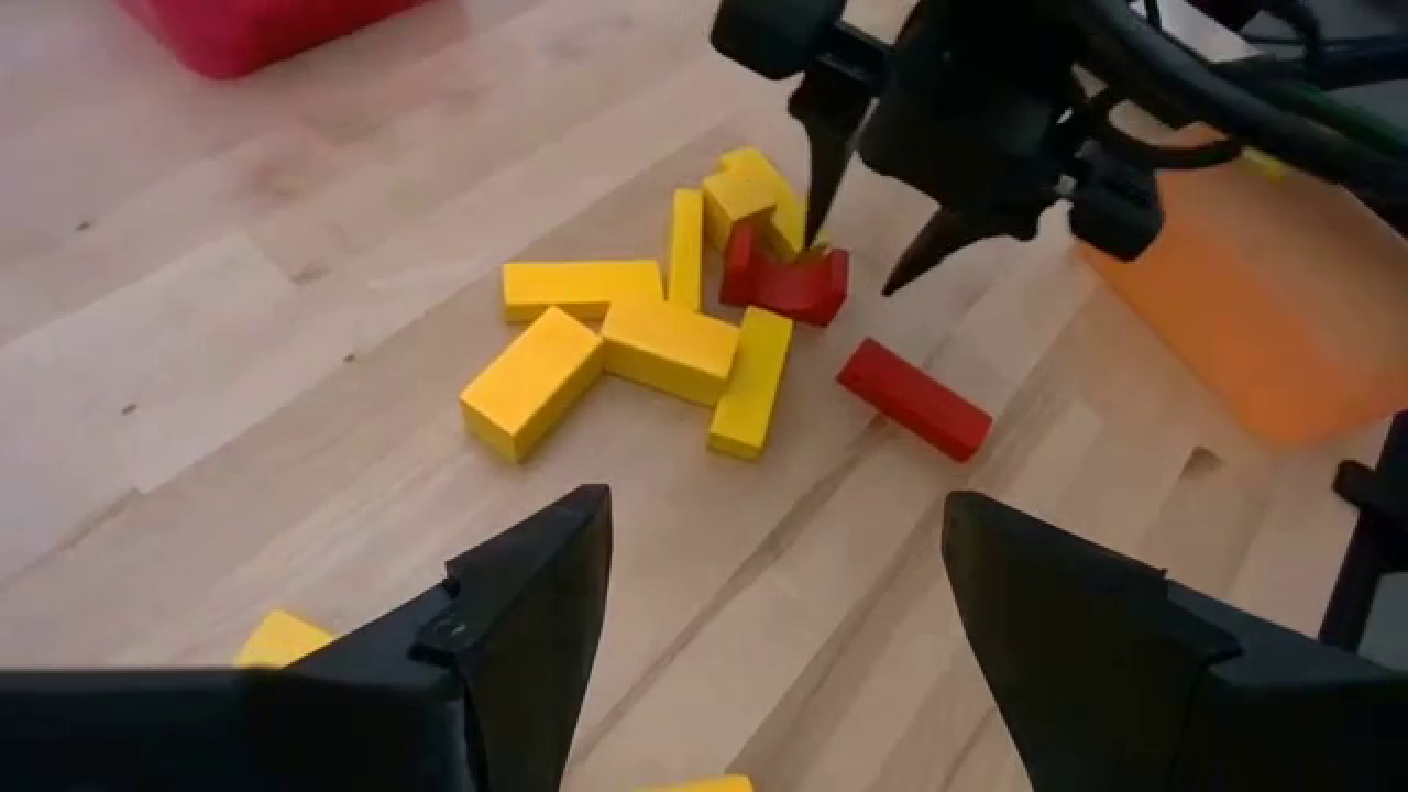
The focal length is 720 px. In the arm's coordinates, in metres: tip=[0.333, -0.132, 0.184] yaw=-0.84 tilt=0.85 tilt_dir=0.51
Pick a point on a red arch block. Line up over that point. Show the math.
Red arch block: pixel (786, 287)
Spot straight below the gripper: (621, 673)
Gap right in the image ≈ 0.074 m
Gap up in the image ≈ 0.189 m
Image right, in the arm's axes = (cos(yaw), sin(yaw)) = (cos(-0.84), sin(-0.84)) = (0.667, -0.745)
Image up, in the arm's axes = (-sin(yaw), cos(yaw)) = (0.745, 0.667)
Move = gap right · image right + gap up · image up = 0.074 · (0.667, -0.745) + 0.189 · (0.745, 0.667) = (0.190, 0.071) m
Target = tip + move = (0.333, -0.132) + (0.190, 0.071) = (0.523, -0.061) m
Distance to move = √(0.190² + 0.071²) = 0.203 m
Lined up to begin with (within 0.02 m)? 0.203 ≥ 0.02, so no
